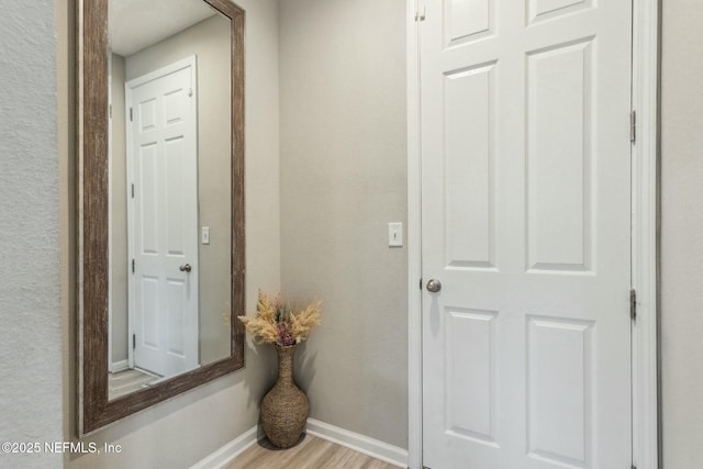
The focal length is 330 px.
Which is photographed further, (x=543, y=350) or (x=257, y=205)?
(x=257, y=205)

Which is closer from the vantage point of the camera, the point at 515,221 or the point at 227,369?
the point at 515,221

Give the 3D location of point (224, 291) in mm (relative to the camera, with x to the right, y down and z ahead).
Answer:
(-643, 289, 1697)

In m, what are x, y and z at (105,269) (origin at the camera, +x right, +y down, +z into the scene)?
(-0.90, 0.13, 1.23)

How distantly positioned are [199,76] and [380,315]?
147 centimetres

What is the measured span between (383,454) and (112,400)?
125 cm

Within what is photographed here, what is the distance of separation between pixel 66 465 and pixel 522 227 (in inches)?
74.0

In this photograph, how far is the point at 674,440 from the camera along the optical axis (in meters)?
1.09

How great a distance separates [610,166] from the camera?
49.3 inches

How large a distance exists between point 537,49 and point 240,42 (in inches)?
56.0

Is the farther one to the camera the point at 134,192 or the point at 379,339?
the point at 379,339

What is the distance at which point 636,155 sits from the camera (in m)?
1.21

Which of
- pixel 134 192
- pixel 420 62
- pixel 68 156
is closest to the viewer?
pixel 68 156

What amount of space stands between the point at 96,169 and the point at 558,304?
1.82m

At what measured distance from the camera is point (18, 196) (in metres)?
0.45

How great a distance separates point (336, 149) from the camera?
183cm

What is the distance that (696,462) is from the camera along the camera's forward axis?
958 mm

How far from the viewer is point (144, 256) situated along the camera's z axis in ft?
4.57

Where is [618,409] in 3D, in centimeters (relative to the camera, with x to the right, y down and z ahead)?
(99, 65, 124)

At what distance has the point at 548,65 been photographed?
134 centimetres

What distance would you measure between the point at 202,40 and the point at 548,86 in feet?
5.14

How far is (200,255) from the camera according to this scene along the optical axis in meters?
1.62

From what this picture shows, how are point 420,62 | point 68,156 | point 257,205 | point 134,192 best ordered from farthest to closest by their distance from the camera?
point 257,205 > point 420,62 > point 134,192 > point 68,156
